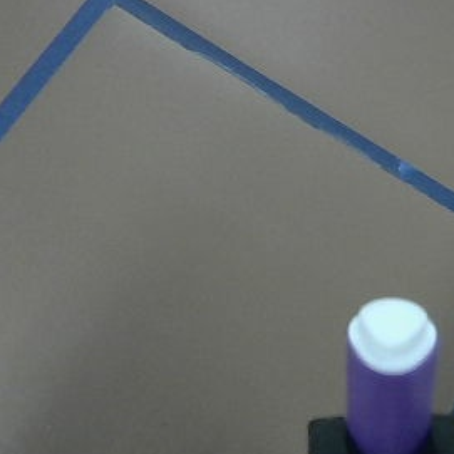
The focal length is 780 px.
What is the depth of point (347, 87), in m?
0.392
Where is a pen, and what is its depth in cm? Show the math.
Location: (386, 394)
Opposite edges: (352, 441), (424, 443)
Span in the image = sqrt((424 - 352)**2 + (443 - 441)**2) = 72 px
Actual span ~ 1.3 cm
Depth = focal length * actual span / span in the image = 780 * 1.3 / 72 = 14.1 cm
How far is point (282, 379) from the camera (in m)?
0.341
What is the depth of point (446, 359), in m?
0.364
